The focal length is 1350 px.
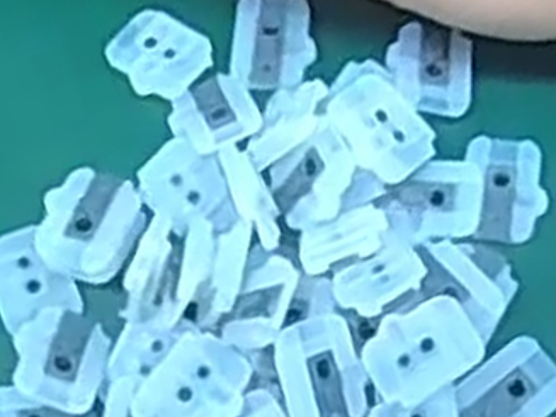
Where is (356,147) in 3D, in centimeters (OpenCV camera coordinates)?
(1.6, -1.2, 26.9)

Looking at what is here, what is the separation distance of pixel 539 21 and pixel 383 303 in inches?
2.38

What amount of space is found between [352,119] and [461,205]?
28mm

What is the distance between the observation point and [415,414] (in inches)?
9.94

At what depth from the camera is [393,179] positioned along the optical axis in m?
0.27

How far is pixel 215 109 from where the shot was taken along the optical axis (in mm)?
282

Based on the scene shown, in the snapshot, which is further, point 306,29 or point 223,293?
point 306,29

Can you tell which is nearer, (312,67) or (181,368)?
(181,368)

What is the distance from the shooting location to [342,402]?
0.26 meters

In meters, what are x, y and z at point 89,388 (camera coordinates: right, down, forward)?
(-0.036, 0.035, 0.264)

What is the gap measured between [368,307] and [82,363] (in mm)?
57

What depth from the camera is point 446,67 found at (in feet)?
0.92

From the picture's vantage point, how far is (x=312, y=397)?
25.2cm

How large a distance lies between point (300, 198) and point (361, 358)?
0.119 ft

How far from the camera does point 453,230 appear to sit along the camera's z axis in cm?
27.0

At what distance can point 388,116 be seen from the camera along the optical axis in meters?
0.27

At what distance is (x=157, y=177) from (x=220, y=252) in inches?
1.10

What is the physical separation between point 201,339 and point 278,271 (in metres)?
0.02

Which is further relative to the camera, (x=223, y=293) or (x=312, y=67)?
(x=312, y=67)

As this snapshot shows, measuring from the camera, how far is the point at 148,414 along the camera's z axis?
0.841 feet

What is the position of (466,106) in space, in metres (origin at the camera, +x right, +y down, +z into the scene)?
(0.039, -0.021, 0.279)
